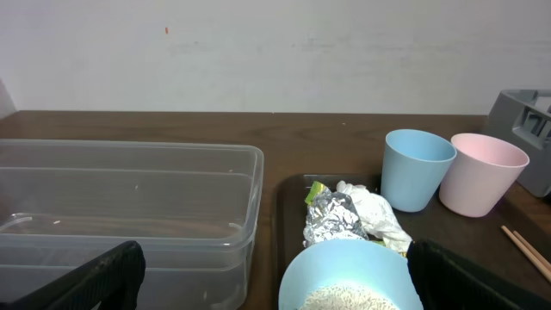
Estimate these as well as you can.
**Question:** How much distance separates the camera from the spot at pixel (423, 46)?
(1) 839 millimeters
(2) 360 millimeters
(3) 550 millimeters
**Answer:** 3

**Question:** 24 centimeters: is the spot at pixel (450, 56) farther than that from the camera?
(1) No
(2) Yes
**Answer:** 2

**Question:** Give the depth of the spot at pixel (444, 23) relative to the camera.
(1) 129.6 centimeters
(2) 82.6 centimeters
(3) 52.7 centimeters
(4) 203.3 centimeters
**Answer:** 3

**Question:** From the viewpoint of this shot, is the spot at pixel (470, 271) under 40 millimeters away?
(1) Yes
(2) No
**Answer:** 2

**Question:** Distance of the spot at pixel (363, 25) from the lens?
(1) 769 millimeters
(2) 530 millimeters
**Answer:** 2

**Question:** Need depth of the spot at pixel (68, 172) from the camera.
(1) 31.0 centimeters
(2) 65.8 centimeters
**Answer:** 1

